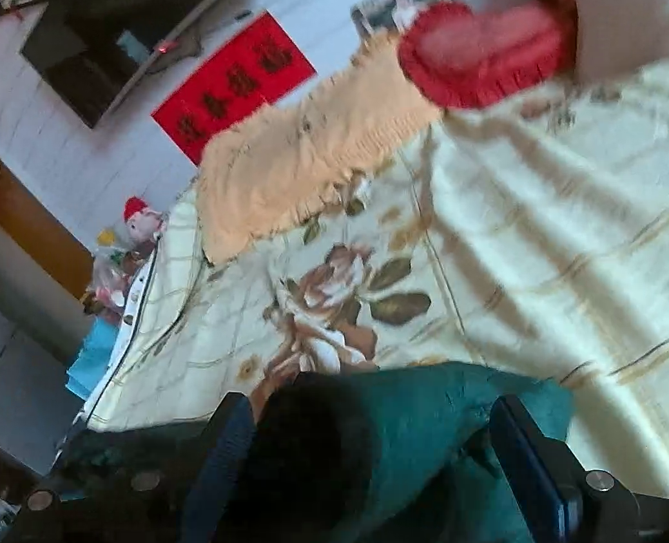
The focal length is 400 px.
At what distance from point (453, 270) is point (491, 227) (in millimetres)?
55

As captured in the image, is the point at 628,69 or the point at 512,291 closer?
the point at 512,291

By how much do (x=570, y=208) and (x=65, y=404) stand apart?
197.7 cm

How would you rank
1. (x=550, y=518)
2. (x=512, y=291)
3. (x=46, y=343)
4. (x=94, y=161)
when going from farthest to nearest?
(x=46, y=343) → (x=94, y=161) → (x=512, y=291) → (x=550, y=518)

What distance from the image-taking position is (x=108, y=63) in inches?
34.61

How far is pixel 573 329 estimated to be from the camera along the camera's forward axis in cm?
22.4

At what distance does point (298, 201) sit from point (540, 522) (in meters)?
0.84

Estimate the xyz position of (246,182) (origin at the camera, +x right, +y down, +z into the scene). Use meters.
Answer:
(-0.212, -0.214, 0.926)

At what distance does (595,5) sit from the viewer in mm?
484

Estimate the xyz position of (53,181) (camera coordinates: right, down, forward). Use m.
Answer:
(-1.088, -0.361, 1.229)

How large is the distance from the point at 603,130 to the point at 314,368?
0.40 meters

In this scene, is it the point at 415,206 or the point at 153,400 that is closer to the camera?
the point at 415,206

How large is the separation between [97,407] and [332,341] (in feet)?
2.12

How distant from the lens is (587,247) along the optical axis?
26.2 centimetres

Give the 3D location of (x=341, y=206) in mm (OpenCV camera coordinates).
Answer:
(14, -127, 774)

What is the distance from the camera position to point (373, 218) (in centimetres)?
52.8

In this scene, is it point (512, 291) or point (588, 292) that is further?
point (512, 291)

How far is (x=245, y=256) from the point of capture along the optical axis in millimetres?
878

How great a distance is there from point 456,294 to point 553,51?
579mm

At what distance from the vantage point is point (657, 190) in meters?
0.25

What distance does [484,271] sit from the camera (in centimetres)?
31.3

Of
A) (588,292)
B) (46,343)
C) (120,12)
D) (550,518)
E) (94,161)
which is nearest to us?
(550,518)

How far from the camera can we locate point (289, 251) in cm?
63.4
